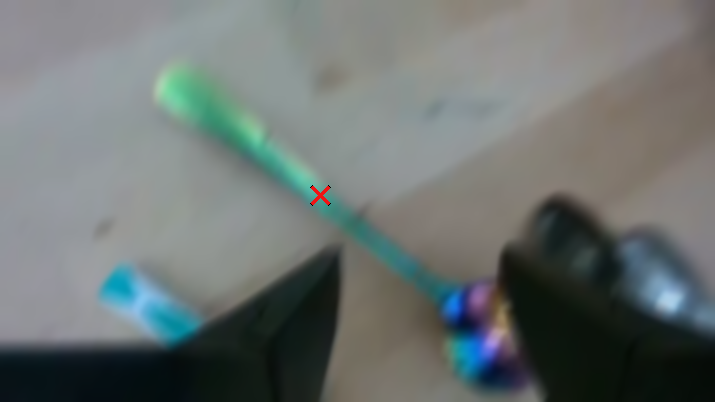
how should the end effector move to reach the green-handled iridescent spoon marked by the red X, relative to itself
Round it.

3 centimetres to the left, 1 centimetre up, 3 centimetres forward

